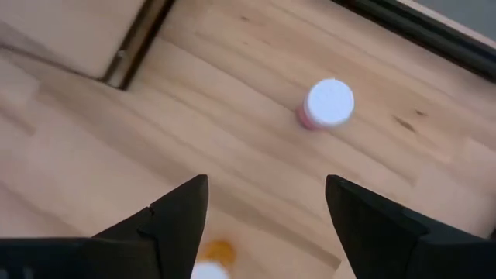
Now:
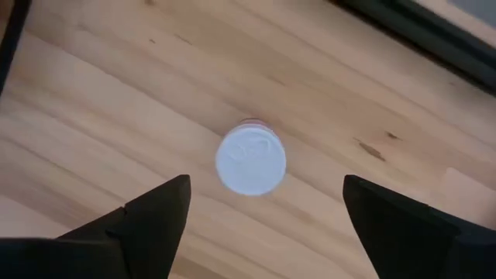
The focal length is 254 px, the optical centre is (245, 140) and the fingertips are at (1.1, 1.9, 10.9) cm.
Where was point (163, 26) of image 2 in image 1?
[253, 33]
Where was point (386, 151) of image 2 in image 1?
[416, 125]
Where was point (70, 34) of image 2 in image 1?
[189, 39]
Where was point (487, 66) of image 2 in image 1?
[487, 59]
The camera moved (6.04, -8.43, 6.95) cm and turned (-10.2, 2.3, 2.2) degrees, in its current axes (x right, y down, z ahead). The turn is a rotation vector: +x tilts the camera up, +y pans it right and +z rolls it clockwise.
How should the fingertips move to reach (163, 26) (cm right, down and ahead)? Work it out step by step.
Match in image 1: (253, 33)
Lens distortion: small
Without the rotation = (253, 33) rotated by (10.2, -2.3, -2.2) degrees = (238, -25)
Disparity in x = 238 - 163 = 75 px
Pixels from centre = 238 - 245 = -7 px
Depth = (focal length · move right - pixels from centre · move ahead) / disparity = (254 · 6.04 - (-7) · 6.95) / 75 = (1534.16 - (-48.65)) / 75 = 1582.81 / 75 = 21.1 cm
Right of the camera = (x - centre x) · depth / focal length = (163 - 245) · 21.1 / 254 = -6.8 cm
Down from the camera = (y - centre y) · depth / focal length = (26 - 140) · 21.1 / 254 = -9.5 cm
From the fingertips = (right, down, depth) - fingertips = (-6.8, -9.5, 21.1) - (1.1, 1.9, 10.9) = (-7.9, -11.4, 10.2) cm
Between the fingers? no
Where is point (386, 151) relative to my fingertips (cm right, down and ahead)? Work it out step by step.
Match in image 1: (416, 125)
Lens distortion: small
Without the rotation = (416, 125) rotated by (10.2, -2.3, -2.2) degrees = (405, 73)
Disparity in y = 73 - 151 = -78 px
Pixels from centre = 73 - 140 = -67 px
Depth = (focal length · move down - pixels from centre · move ahead) / disparity = (254 · (-8.43) - (-67) · 6.95) / (-78) = (-2141.22 - (-465.65)) / (-78) = -1675.57 / (-78) = 21.5 cm
Right of the camera = (x - centre x) · depth / focal length = (386 - 245) · 21.5 / 254 = 11.9 cm
Down from the camera = (y - centre y) · depth / focal length = (151 - 140) · 21.5 / 254 = 0.9 cm
From the fingertips = (right, down, depth) - fingertips = (11.9, 0.9, 21.5) - (1.1, 1.9, 10.9) = (10.8, -1.0, 10.6) cm
Between the fingers? no
